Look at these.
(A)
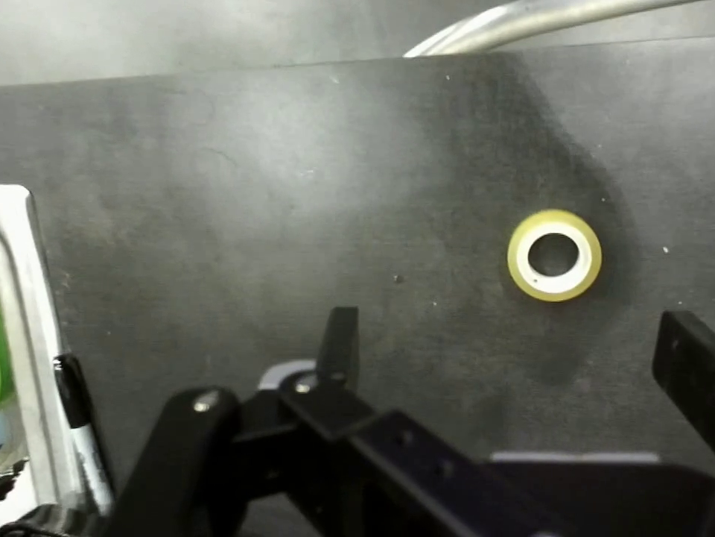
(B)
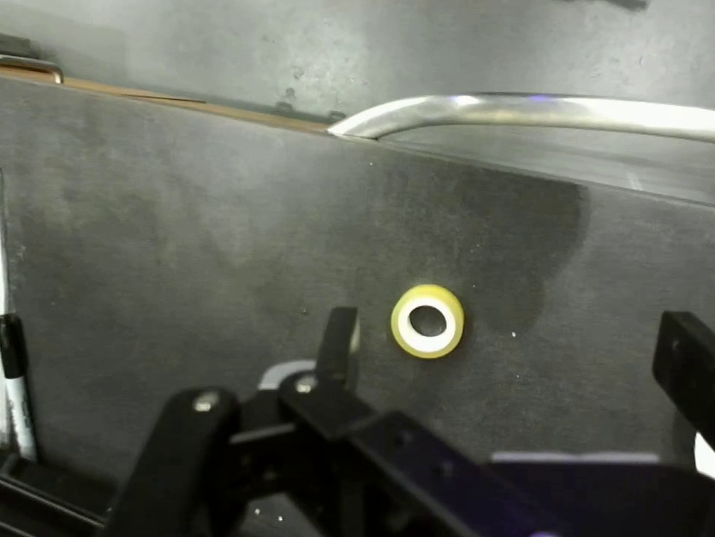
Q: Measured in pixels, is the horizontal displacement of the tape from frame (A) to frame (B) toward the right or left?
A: left
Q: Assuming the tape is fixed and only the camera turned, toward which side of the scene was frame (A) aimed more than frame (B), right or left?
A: left
